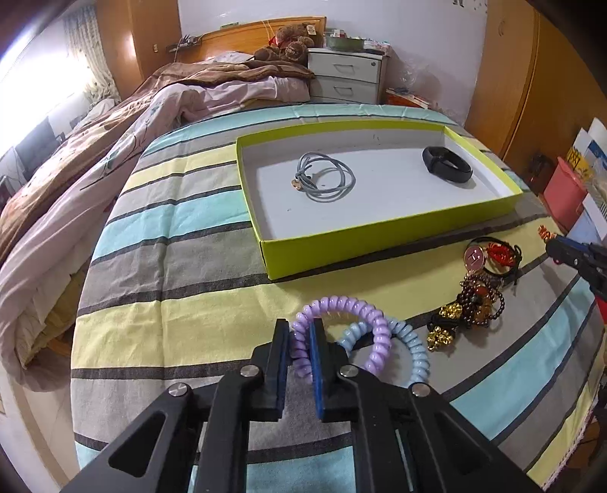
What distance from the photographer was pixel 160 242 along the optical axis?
0.160 metres

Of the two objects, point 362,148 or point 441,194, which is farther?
point 362,148

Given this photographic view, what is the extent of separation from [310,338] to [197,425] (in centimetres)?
6.6

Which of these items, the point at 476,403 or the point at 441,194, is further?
the point at 441,194

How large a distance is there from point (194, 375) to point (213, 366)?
0.042ft

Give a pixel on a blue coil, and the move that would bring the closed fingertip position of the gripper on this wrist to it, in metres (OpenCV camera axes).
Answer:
(402, 349), offset (0.058, 0.013, -0.012)

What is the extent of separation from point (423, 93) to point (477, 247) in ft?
5.353

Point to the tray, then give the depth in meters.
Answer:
[379, 235], 0.136 meters

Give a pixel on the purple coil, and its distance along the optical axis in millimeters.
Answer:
[342, 334], 124 millimeters

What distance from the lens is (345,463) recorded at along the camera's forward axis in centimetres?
8.3

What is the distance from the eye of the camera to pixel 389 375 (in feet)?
0.362

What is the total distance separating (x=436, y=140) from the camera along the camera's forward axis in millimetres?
251

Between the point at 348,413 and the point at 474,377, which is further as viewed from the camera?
the point at 474,377

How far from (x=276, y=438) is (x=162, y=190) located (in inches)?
9.37

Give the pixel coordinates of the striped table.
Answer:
[171, 266]

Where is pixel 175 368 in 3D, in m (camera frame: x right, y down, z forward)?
(-0.072, 0.059, 0.110)

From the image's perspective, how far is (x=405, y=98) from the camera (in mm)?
1039

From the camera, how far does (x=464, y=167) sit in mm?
215

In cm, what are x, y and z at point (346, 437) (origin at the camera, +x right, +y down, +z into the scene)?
(2.3, 8.7, 9.2)

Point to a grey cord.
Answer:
(326, 180)

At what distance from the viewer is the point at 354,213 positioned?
0.174m

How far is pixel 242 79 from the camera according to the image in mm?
754
